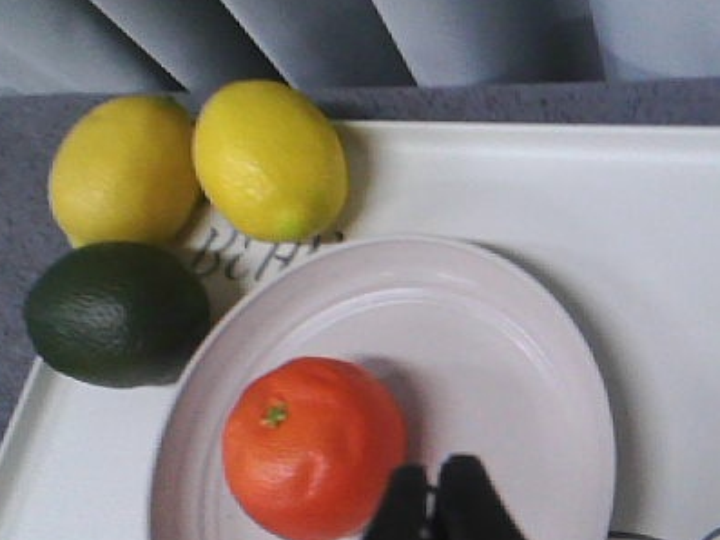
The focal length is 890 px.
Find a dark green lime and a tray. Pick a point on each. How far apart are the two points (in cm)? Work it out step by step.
Dark green lime: pixel (116, 314), depth ≈ 37.4 cm
Tray: pixel (688, 243), depth ≈ 35.8 cm
Gap in the image plane ≈ 23.6 cm
Depth gap = 37.4 - 35.8 = 1.6 cm
Total distance = √(gap in the image plane² + depth gap²) = √(23.6² + 1.6²) = 23.7 cm
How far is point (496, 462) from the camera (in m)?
0.351
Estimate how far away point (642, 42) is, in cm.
39.0
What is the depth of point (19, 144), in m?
0.535
